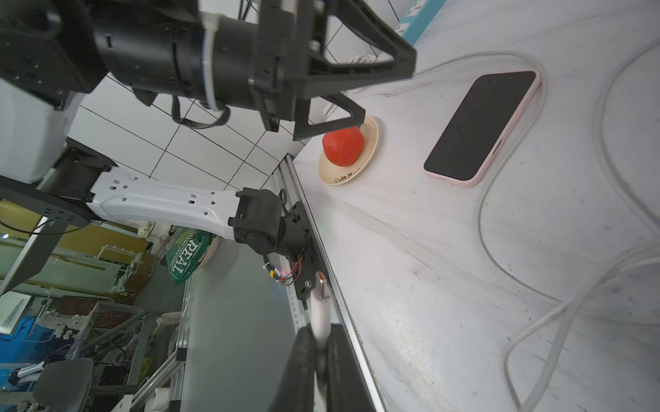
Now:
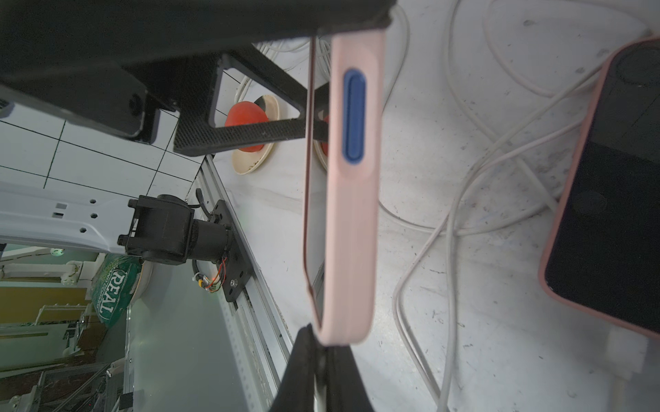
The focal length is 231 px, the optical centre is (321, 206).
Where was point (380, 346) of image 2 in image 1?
[473, 396]
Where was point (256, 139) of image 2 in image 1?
moved
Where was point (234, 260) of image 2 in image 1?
[310, 262]
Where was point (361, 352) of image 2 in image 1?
[448, 395]
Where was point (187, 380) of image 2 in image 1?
[244, 357]
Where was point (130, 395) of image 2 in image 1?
[184, 350]
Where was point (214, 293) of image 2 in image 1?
[284, 286]
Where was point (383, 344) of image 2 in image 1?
[478, 396]
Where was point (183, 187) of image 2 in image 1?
[261, 180]
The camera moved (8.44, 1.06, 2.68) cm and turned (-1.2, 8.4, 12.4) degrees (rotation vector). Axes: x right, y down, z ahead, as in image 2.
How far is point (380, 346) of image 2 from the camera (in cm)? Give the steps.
Same point in image 1: (473, 396)
Lens distortion: small, but non-square pixels can throw off triangulation
Depth by eye ≈ 20.4 cm
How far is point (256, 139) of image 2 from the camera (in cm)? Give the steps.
Same point in image 1: it moved, so can't triangulate
Depth by eye ≈ 10.6 cm
